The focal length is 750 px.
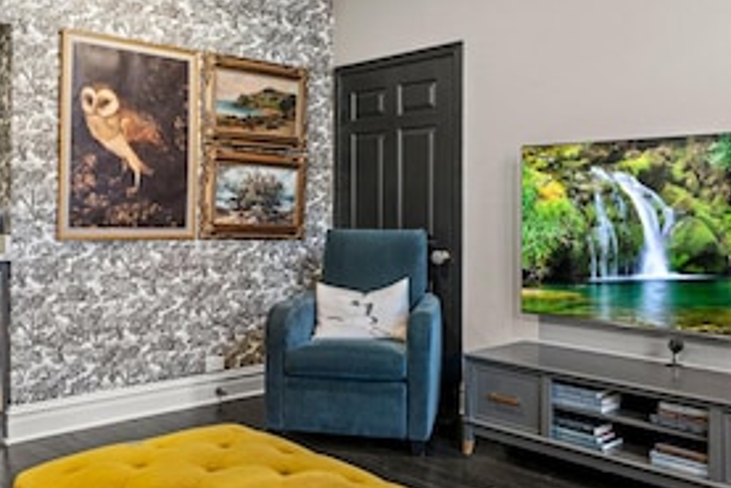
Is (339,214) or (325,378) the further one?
(339,214)

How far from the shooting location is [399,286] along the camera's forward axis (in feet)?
13.8

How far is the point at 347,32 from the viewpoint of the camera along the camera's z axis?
5151mm

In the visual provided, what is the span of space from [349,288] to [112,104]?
1.70 meters

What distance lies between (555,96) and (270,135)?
183 cm

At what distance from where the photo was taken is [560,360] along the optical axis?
11.9ft

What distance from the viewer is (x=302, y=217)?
5.09m

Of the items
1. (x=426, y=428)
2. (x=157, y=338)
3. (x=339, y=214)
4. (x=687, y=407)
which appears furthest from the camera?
(x=339, y=214)

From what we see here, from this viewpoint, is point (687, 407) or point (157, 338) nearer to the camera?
point (687, 407)

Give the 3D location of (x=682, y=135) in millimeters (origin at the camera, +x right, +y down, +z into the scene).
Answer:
(1405, -491, 3478)

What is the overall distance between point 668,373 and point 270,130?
2.76 metres

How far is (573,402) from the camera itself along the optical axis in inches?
134

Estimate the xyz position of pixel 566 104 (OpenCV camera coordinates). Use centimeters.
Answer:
(103, -73, 398)

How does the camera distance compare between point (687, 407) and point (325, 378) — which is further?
point (325, 378)

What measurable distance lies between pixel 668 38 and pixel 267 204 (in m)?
2.53

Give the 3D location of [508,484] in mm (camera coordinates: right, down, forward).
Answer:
(606, 1043, 3373)

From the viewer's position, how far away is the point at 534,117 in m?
4.11

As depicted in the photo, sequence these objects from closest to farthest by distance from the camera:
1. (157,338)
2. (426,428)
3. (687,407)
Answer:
(687,407) < (426,428) < (157,338)

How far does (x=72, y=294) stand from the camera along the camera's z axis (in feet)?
13.0

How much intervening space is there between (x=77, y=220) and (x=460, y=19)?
2491mm

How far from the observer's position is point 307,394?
3807 millimetres

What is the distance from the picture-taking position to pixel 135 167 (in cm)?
421

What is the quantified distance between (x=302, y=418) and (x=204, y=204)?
151 centimetres
